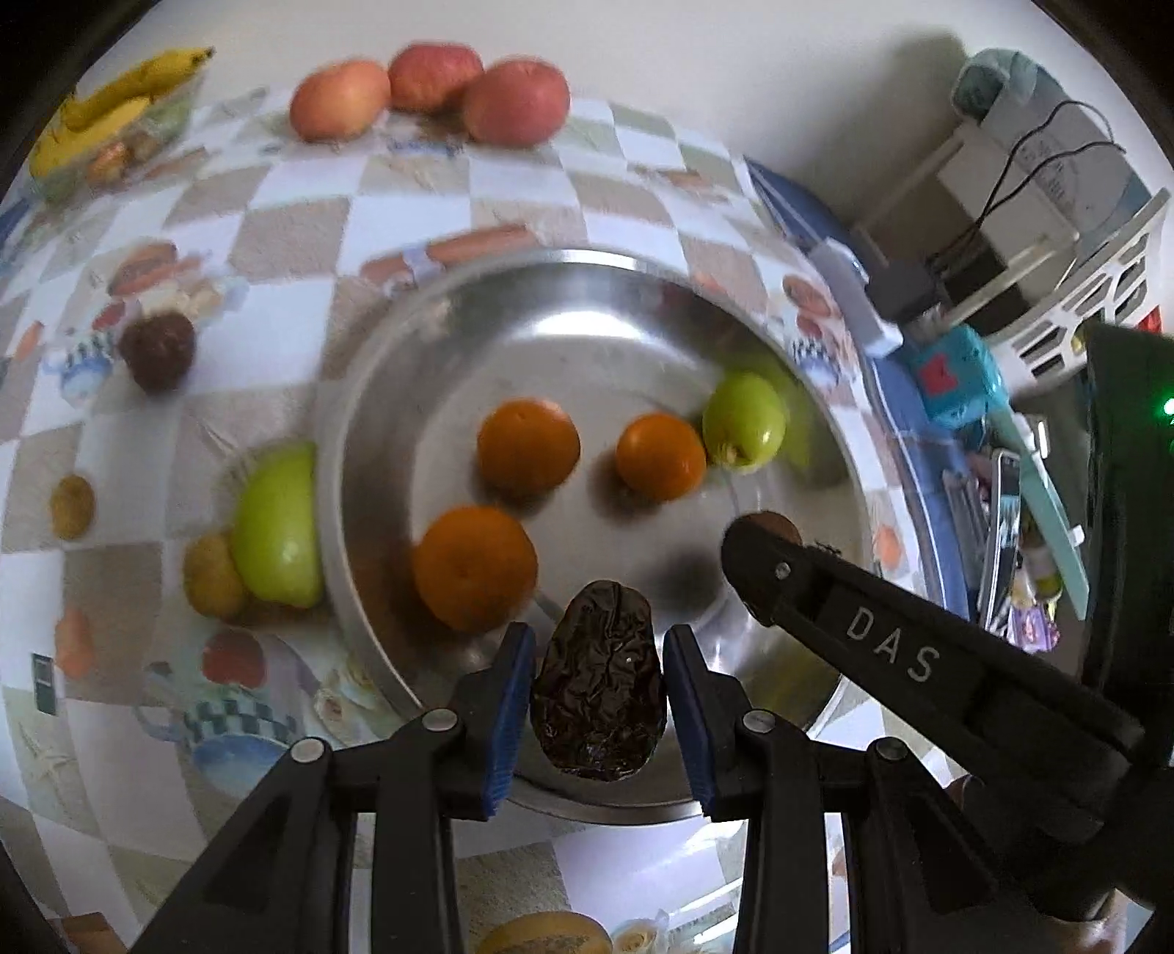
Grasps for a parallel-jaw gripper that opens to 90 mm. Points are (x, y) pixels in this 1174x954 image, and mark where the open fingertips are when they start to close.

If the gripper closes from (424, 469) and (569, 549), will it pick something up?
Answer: No

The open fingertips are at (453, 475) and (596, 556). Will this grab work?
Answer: No

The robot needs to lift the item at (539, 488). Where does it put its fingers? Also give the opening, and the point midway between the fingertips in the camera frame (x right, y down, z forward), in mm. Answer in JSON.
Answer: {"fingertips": [[452, 424], [591, 496]], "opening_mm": 57, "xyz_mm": [-26, -20, 160]}

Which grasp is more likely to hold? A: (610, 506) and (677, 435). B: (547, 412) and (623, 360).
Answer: A

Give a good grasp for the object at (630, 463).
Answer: [[624, 414], [676, 523]]

